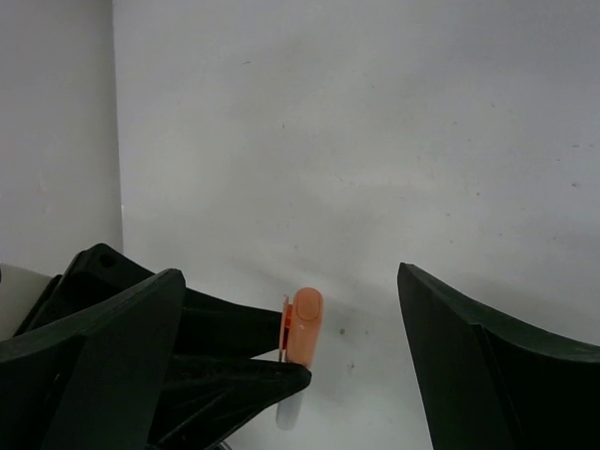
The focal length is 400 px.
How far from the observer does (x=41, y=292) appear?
19.6 centimetres

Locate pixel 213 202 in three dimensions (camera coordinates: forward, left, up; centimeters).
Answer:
(43.0, 9.4, 2.5)

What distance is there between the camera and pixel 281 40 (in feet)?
1.052

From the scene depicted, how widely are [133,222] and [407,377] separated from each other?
20.58 inches

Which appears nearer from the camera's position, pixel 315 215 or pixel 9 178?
pixel 315 215

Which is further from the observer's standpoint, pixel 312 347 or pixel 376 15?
pixel 376 15

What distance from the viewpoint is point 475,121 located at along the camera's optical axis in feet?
0.678

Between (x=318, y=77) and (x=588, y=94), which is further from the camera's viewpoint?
(x=318, y=77)

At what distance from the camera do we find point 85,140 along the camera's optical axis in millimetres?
678

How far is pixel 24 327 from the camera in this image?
0.179 metres

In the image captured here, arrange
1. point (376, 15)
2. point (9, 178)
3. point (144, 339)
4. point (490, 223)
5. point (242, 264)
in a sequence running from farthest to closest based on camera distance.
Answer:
point (9, 178) → point (242, 264) → point (376, 15) → point (490, 223) → point (144, 339)

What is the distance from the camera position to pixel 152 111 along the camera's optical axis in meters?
0.537

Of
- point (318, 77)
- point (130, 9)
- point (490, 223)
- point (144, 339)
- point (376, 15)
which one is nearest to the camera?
point (144, 339)

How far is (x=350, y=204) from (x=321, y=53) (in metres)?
0.113

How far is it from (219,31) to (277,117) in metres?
0.133

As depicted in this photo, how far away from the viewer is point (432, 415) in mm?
113

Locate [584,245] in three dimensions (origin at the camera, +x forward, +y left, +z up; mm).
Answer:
(175, -128, -9)

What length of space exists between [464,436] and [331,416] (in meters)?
0.250

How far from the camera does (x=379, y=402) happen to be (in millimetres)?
276

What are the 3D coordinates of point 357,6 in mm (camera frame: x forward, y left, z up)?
(258, -38, 145)

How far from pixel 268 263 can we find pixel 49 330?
27.7cm

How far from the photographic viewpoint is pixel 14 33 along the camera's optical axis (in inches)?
23.71

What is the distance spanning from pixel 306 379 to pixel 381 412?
0.113 metres
